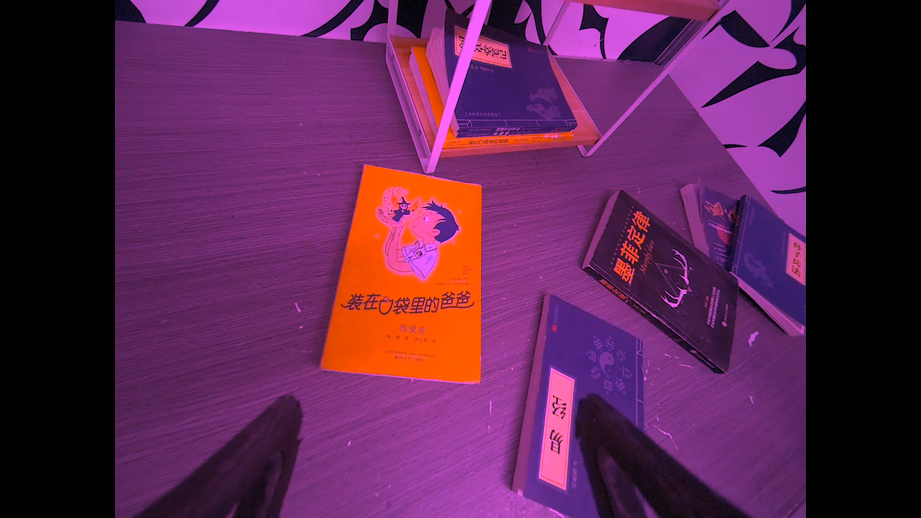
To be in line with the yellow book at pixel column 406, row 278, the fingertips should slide 2.9 centimetres left.
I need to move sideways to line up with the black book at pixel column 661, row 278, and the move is 30.9 centimetres right.
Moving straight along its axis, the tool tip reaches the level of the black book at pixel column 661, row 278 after 27.0 centimetres.
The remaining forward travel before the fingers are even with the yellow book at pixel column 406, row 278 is 19.5 centimetres.
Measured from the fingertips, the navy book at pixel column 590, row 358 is 29.4 centimetres away.
